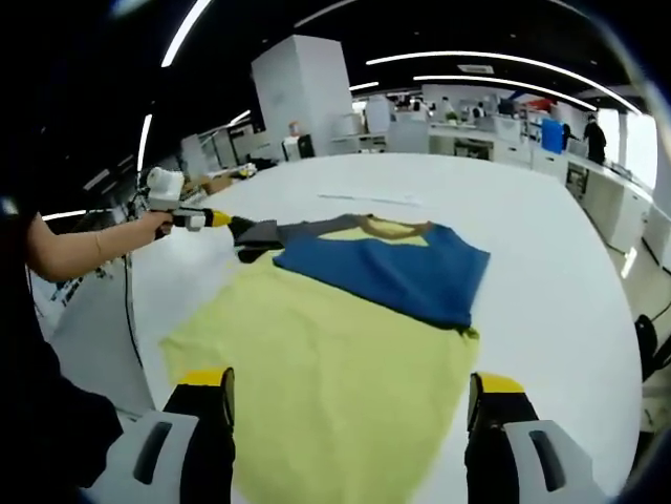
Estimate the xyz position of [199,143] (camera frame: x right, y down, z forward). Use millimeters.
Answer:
(-3715, -3207, 4013)

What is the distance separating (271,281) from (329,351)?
156 mm

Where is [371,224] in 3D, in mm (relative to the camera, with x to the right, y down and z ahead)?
(44, -84, 395)

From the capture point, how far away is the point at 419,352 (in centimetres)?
19.1

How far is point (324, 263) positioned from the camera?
0.325m

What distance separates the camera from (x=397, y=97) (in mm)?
3653

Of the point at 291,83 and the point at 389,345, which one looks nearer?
the point at 389,345

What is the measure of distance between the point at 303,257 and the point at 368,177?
0.447 m

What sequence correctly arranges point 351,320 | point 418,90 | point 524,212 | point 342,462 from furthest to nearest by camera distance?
point 418,90, point 524,212, point 351,320, point 342,462

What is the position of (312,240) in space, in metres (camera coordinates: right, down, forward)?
(-0.060, -0.051, 0.383)

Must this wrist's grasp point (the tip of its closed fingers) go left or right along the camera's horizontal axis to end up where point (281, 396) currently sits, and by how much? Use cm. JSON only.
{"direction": "left", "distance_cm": 7.2}

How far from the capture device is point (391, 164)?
786 millimetres

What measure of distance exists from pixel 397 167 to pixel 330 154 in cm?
235.0

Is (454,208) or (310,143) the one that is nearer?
(454,208)

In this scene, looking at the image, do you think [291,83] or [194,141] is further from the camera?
[194,141]

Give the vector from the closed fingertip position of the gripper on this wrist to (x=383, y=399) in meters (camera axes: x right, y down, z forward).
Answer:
(0.019, 0.052, 0.034)

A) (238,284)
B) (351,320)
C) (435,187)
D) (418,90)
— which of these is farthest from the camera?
(418,90)

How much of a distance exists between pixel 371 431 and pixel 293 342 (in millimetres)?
124

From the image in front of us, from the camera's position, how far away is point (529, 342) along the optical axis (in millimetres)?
161

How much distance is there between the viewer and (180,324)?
273 mm

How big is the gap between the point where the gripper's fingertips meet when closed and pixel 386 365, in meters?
0.071

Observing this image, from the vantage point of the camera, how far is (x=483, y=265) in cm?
25.7

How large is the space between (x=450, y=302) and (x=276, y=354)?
0.634 feet

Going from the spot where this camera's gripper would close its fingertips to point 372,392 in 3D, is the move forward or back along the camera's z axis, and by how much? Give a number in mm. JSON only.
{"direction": "forward", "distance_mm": 41}

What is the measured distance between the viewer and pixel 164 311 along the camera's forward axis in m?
0.308

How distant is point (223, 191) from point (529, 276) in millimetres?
1388

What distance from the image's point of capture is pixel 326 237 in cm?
38.6
